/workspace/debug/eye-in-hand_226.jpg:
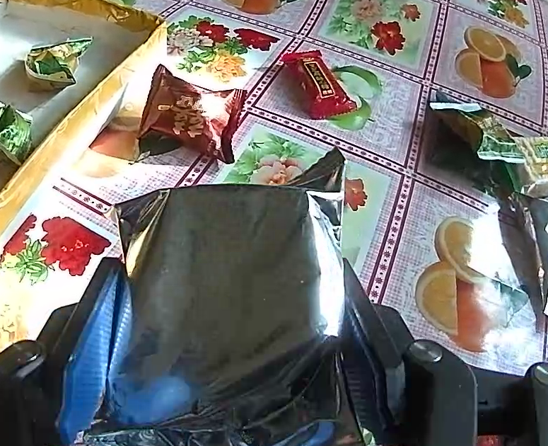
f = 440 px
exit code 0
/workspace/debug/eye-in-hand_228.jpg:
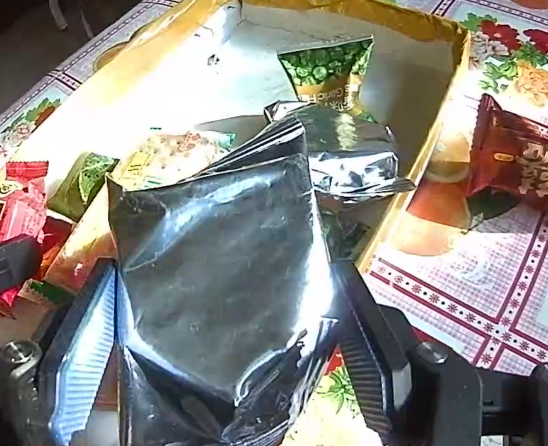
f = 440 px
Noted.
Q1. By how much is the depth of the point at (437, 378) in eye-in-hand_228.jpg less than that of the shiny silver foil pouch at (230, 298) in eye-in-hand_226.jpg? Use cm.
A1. 2.3

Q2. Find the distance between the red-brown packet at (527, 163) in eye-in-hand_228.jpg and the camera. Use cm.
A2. 17.2

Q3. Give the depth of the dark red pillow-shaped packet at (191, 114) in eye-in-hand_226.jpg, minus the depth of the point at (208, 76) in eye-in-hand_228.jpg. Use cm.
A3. -3.8

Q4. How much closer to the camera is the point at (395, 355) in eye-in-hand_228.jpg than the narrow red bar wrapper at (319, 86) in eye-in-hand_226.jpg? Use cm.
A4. 21.3

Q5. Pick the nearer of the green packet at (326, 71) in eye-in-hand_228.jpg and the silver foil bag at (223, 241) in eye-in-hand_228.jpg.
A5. silver foil bag

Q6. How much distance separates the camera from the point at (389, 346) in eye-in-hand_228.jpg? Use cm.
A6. 8.4

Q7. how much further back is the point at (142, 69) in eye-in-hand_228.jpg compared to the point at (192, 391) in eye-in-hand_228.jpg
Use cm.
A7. 16.3

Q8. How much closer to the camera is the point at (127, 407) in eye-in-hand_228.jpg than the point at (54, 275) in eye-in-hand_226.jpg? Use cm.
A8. 10.2

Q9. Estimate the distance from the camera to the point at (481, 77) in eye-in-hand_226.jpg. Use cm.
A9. 35.2

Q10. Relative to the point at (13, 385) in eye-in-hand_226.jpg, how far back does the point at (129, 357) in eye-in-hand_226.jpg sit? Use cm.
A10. 2.7

